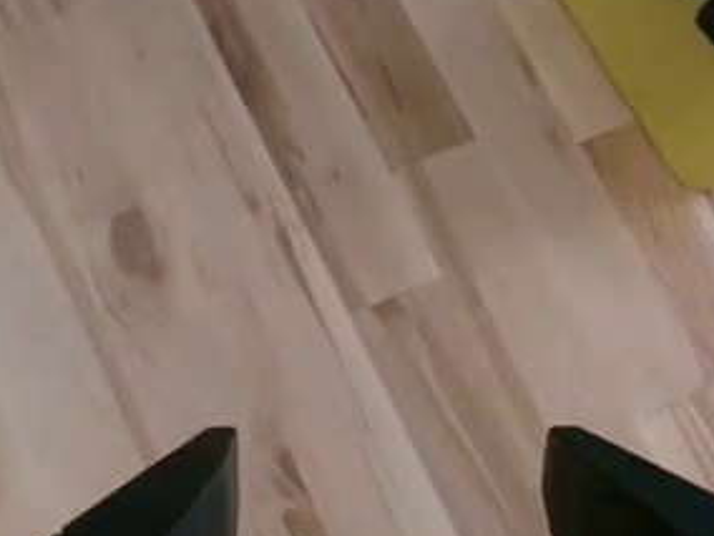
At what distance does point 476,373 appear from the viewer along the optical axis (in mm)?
325

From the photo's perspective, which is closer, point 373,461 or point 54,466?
point 54,466

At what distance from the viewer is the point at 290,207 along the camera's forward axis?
33.3 cm

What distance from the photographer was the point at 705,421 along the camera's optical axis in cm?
33.8

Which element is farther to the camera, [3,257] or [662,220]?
[662,220]

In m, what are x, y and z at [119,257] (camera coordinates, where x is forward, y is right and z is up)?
(0.312, -0.092, 0.004)

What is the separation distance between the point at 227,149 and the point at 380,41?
8.9 centimetres

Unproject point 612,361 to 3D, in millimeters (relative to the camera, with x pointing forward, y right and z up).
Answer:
(339, 105, -39)

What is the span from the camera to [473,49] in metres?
0.38

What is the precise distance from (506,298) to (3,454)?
20.2cm

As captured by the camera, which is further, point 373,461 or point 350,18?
point 350,18

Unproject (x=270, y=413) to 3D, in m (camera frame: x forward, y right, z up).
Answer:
(0.303, -0.033, -0.055)

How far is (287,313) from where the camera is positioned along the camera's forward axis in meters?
0.32

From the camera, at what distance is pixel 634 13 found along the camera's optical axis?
355 millimetres

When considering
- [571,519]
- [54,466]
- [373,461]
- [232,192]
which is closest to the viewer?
[571,519]

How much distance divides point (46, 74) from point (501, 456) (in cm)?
23.8

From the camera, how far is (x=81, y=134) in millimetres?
326

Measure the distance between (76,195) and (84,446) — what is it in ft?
0.32

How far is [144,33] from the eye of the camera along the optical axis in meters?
0.35

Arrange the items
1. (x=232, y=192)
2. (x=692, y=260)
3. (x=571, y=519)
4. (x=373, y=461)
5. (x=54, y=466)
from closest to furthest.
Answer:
(x=571, y=519) → (x=54, y=466) → (x=373, y=461) → (x=232, y=192) → (x=692, y=260)

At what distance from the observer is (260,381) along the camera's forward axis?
30.7cm

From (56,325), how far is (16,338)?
15 millimetres

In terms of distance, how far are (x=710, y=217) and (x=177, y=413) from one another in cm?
24.9
